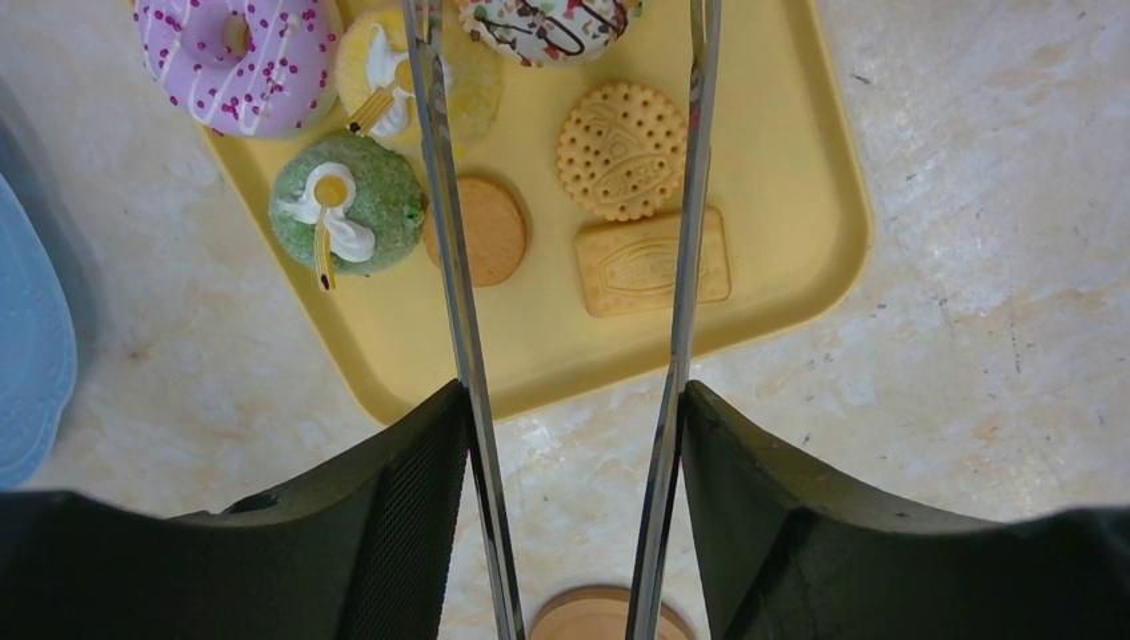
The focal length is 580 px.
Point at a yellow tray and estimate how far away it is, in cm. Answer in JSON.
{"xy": [786, 186], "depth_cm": 21.0}
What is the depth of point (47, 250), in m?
0.265
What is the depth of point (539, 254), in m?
0.231
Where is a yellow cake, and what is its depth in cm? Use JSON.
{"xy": [375, 43], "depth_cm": 18.4}
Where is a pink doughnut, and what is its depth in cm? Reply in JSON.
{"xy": [256, 94], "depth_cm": 19.0}
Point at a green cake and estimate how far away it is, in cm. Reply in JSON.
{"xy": [375, 226], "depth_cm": 20.8}
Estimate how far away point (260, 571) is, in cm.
5.0
